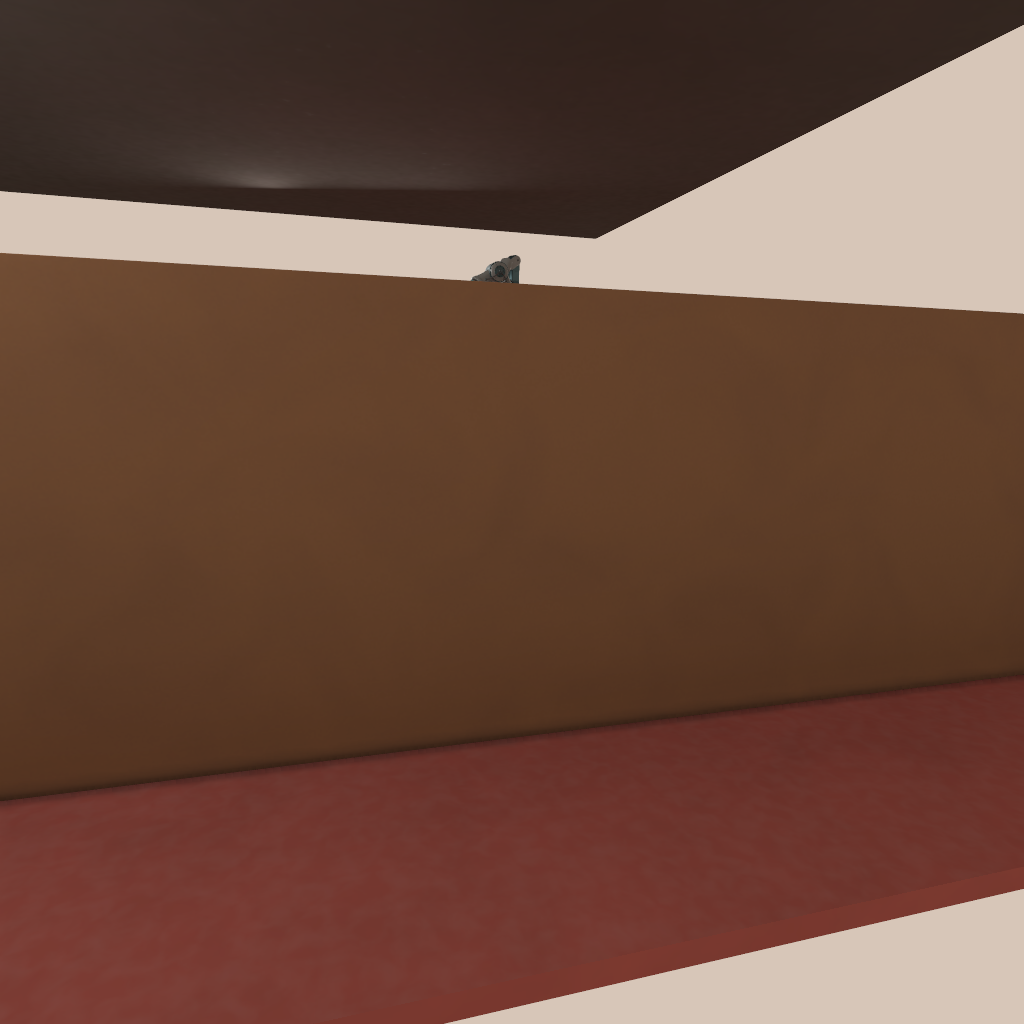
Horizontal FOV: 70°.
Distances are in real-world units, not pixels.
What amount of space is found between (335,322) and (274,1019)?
4.219 ft

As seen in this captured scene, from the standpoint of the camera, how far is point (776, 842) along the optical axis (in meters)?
1.474

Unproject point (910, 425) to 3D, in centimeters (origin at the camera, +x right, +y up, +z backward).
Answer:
(115.6, 25.1, -210.1)

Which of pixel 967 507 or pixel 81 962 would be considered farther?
pixel 967 507

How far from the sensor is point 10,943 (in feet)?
3.861

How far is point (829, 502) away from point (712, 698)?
0.650m

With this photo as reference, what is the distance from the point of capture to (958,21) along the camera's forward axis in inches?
99.82

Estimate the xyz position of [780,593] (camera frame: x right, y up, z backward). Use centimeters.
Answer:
(76.7, -23.3, -206.7)

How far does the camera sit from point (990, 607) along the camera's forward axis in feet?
7.561

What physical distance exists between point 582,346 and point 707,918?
1.242 m

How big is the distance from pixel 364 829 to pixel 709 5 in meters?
2.741

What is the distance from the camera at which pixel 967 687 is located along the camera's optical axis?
228.2 cm

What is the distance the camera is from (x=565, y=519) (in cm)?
184.3

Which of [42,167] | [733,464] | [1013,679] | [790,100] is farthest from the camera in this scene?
[42,167]

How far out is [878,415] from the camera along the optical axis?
6.770ft

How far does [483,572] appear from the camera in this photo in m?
1.804

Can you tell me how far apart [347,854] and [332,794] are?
8.92 inches

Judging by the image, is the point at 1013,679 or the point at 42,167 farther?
the point at 42,167

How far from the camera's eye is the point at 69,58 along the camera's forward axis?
2.930 meters

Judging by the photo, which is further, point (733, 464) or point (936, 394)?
point (936, 394)

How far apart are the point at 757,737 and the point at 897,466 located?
0.890 m

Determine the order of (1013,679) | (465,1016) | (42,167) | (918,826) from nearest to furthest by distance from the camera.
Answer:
(465,1016)
(918,826)
(1013,679)
(42,167)

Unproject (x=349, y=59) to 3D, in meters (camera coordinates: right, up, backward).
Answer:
(-0.651, 1.813, -2.901)
